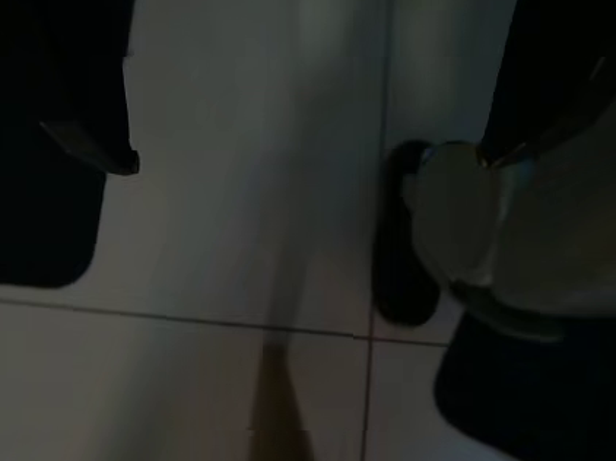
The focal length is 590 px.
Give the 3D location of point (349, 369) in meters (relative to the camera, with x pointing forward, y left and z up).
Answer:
(0.577, -0.039, -0.134)

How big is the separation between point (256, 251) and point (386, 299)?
137mm

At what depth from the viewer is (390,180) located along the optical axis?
592 millimetres

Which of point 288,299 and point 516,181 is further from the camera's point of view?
point 288,299

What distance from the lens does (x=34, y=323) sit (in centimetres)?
55.2

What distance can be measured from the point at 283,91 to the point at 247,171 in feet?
0.28

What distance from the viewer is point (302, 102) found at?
579mm

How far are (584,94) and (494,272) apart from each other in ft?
0.61

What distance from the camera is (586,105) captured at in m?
0.09

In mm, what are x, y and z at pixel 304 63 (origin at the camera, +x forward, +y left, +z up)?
(580, 4, 165)

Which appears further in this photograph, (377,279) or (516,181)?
(377,279)

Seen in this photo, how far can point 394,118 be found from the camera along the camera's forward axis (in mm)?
596

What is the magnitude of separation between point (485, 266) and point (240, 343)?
340 millimetres

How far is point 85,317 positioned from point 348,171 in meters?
0.29

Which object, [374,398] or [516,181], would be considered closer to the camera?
[516,181]

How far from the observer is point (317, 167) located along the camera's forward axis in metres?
0.58

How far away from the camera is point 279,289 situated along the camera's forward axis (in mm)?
577

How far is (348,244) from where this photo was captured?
587 mm

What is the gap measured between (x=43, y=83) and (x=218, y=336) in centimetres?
50.8

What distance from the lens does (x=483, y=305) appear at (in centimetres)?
28.3

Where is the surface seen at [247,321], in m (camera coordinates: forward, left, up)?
(0.572, 0.059, -0.088)
